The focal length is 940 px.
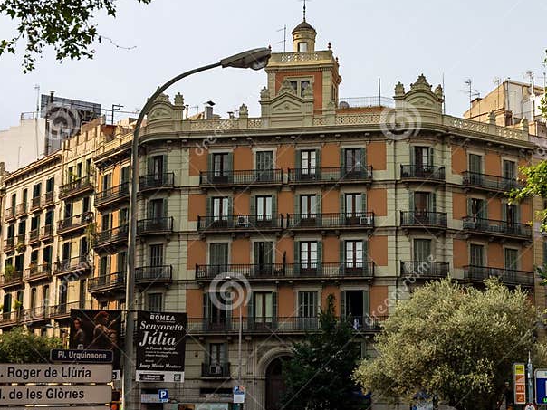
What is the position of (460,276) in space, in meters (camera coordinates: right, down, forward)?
(11.43, 4.38, 56.79)

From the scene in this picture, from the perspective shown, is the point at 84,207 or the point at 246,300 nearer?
the point at 246,300

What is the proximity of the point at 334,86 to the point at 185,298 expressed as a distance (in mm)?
17472

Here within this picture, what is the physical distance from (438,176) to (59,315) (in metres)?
30.4

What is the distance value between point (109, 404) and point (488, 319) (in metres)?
28.8

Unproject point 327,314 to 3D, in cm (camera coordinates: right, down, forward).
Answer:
(313, 635, 5421)

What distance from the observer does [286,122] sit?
59.6 m

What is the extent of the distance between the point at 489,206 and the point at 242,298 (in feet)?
55.4

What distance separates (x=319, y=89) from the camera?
61.4 m

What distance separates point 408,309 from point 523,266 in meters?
20.1

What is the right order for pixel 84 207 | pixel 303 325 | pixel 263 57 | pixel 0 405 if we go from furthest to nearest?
pixel 84 207 > pixel 303 325 > pixel 263 57 > pixel 0 405

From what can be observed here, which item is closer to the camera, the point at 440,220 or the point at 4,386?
the point at 4,386

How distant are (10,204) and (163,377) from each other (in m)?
67.0

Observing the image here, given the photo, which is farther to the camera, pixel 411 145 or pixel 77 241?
pixel 77 241

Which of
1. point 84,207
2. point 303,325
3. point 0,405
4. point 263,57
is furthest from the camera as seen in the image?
point 84,207

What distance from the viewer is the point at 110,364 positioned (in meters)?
14.6

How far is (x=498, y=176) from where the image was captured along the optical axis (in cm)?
6017

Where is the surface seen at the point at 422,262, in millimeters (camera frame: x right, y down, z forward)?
(8969, 3491, 56015)

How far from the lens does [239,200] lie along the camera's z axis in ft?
194

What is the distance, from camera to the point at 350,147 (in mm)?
58274

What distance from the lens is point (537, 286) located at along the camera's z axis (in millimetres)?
60207

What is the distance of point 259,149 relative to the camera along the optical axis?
195 feet

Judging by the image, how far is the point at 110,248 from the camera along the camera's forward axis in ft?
211
